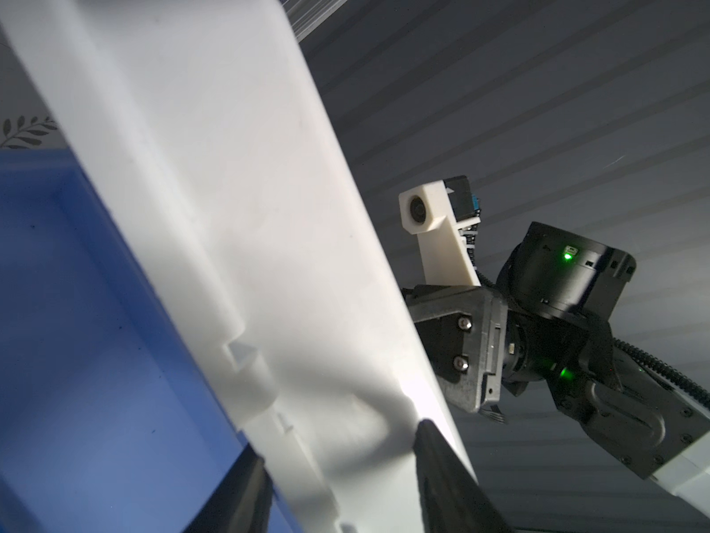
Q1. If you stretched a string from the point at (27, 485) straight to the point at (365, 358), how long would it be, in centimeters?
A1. 19.0 cm

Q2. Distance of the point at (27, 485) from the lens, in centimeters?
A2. 14.2 cm

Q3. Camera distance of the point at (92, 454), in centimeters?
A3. 16.7 cm

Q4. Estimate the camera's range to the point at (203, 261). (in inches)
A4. 2.6 in

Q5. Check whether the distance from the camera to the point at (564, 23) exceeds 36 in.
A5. no

